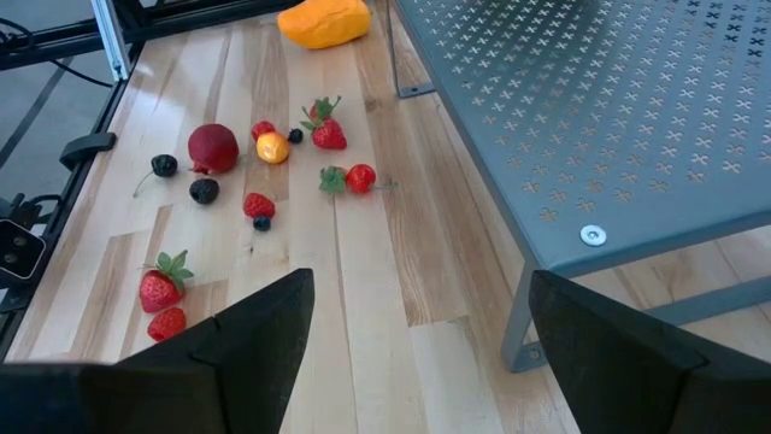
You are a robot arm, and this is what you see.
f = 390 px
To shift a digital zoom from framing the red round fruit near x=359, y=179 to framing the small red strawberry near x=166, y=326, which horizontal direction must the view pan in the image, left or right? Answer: left
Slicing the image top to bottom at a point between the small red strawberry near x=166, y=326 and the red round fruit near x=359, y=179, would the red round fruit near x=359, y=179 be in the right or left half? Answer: right
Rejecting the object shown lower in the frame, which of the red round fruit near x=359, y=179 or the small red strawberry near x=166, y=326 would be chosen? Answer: the red round fruit
